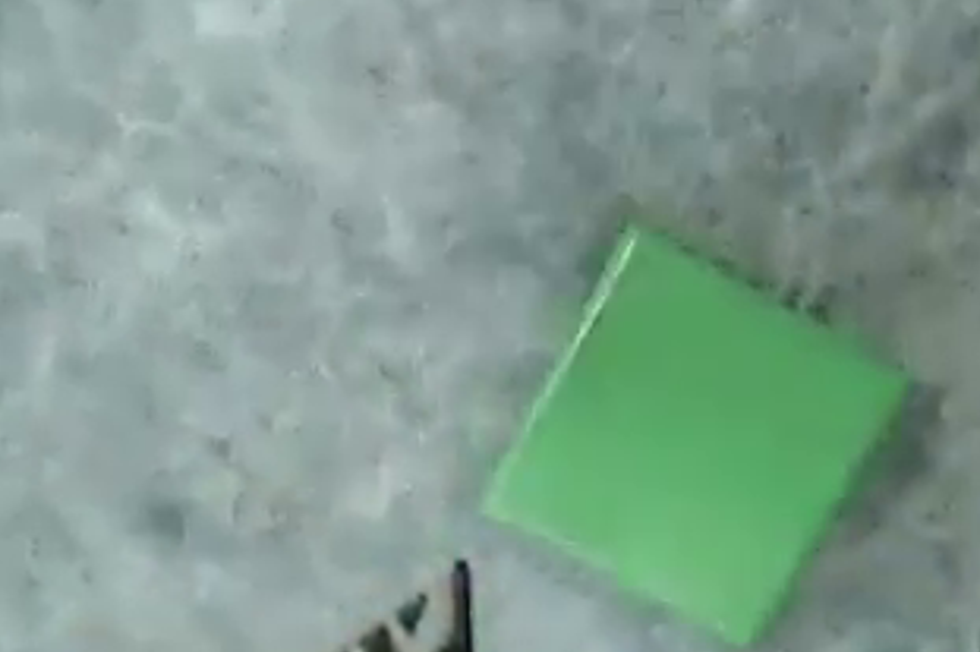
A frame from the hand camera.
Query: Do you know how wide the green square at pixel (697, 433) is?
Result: 3.1 centimetres wide.
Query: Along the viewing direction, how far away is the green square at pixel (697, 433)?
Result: I'd say 14.0 centimetres.
